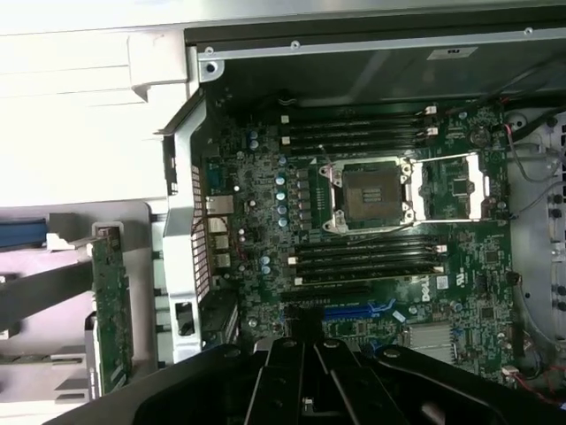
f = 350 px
(1) Find the real distance, not the image one, between the surface at [521, 255] and the gpu at [111, 311].
A) 27.8in
B) 16.4in
Solution: B
(2) Next: the surface at [514, 99] or the gpu at [111, 311], which is closer to the camera?
A) the gpu at [111, 311]
B) the surface at [514, 99]
Solution: A
(3) How far does the camera sit from the surface at [494, 82]?
A) 4.4in
B) 7.3in
C) 12.1in
D) 19.9in
Solution: C
(4) Tell me the distance from the camera to the surface at [259, 15].
A) 30.0in
B) 14.5in
C) 20.9in
D) 10.1in
Solution: B
(5) What distance separates the surface at [108, 243] from the surface at [494, 82]?
A) 7.6in
B) 3.9in
C) 14.7in
Solution: C
(6) Which one's nearer, the surface at [521, 255] or the surface at [108, 243]?
A) the surface at [108, 243]
B) the surface at [521, 255]
Solution: A
(7) Quick one: depth of the surface at [219, 234]?
A) 54.3in
B) 26.6in
C) 13.0in
Solution: C
(8) What depth does the camera see the surface at [379, 305] at?
A) 9.0in
B) 21.4in
C) 13.9in
D) 5.9in
Solution: C
